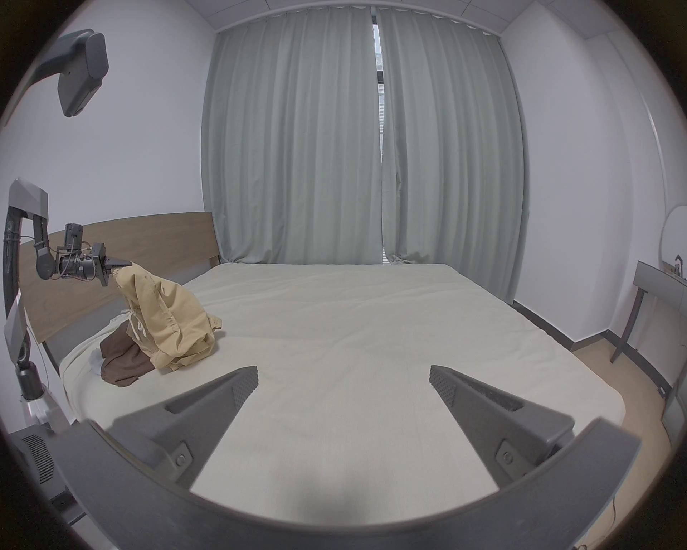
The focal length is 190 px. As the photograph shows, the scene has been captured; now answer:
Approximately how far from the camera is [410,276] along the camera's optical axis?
113.8 centimetres

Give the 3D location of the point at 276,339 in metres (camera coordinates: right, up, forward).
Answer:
(-0.215, -0.205, 0.559)

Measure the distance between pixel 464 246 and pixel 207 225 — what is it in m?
2.170

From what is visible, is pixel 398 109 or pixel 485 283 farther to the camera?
pixel 485 283

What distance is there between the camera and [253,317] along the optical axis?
0.685 m

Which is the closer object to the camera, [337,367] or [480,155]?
[337,367]

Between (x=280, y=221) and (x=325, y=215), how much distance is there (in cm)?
38.4

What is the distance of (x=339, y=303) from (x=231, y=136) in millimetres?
1588

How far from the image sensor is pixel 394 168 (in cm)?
121.0

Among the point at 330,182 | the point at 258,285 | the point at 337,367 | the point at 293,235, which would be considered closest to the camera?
the point at 337,367

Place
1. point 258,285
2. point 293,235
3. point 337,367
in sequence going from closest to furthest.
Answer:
1. point 337,367
2. point 258,285
3. point 293,235

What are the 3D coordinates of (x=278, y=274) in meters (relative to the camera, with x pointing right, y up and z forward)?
(-0.441, 0.012, 1.225)

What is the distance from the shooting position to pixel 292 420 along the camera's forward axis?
1.000 ft

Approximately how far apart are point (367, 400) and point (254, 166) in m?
1.644

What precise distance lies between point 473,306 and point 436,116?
1374 mm

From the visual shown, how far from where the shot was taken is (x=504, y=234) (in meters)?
1.245

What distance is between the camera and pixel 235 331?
58.6cm

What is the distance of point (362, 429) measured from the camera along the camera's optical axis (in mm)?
286

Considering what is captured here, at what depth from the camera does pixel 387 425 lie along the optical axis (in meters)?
0.289

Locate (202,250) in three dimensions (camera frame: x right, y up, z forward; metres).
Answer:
(-1.144, 0.203, 1.283)

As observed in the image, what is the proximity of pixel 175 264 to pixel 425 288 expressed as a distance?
5.296 ft

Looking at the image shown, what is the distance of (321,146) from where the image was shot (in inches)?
47.02
